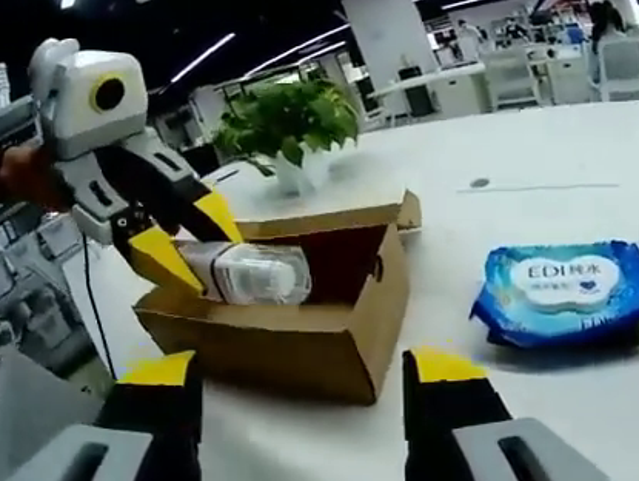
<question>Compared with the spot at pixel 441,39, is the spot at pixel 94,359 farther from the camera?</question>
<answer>Nope.</answer>
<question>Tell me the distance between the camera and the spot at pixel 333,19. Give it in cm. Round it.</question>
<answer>483</answer>
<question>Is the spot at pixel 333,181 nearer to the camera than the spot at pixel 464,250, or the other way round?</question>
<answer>spot at pixel 464,250</answer>
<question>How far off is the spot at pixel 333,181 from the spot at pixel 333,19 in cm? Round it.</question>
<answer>549</answer>
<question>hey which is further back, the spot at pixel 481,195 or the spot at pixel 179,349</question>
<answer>spot at pixel 481,195</answer>
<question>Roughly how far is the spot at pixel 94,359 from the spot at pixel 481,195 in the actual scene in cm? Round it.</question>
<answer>252</answer>
